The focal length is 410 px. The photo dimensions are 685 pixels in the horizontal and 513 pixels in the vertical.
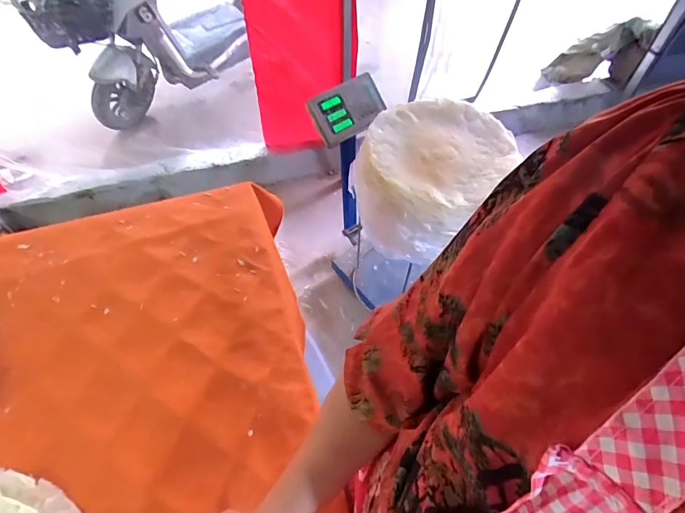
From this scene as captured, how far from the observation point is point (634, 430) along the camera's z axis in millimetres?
140

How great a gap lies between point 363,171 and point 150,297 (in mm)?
533

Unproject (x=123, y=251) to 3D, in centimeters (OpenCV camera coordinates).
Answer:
(-38.7, -1.0, 71.8)

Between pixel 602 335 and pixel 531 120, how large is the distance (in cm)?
228.8

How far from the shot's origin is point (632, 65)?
211.8 centimetres

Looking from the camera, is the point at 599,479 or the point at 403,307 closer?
the point at 599,479

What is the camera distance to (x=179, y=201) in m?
0.807

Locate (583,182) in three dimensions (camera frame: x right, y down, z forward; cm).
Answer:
(10.7, -3.3, 18.0)

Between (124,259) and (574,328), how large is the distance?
2.371ft

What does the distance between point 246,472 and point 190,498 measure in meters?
0.072

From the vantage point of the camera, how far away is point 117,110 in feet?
6.637

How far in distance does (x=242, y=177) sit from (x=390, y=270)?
85.7 cm

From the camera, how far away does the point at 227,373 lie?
1.922ft

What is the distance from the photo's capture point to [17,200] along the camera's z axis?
67.20 inches

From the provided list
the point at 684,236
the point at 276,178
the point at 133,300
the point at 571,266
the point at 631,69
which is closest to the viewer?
the point at 684,236

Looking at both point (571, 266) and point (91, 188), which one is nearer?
point (571, 266)

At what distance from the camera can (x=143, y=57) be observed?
1974mm

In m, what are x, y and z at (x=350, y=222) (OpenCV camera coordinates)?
(0.030, -0.132, 1.576)

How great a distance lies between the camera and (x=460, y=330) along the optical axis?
226 millimetres

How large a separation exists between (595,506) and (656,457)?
31 mm

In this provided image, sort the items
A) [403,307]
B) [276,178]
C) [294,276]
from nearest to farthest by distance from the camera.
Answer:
1. [403,307]
2. [294,276]
3. [276,178]

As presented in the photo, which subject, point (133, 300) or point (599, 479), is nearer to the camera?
point (599, 479)

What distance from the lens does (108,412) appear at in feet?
1.803
